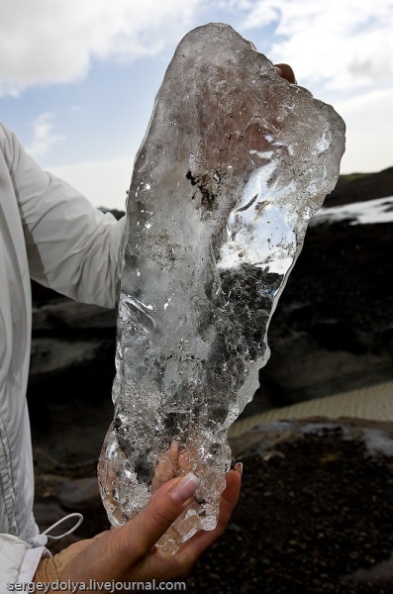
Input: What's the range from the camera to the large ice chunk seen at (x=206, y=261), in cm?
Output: 73.9
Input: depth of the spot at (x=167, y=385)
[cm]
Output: 74.3
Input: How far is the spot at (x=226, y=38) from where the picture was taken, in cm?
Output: 74.6
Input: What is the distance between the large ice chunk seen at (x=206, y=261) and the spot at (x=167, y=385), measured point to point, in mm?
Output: 110
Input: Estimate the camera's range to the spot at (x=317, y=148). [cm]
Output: 73.4
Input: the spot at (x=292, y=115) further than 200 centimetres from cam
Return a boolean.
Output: false
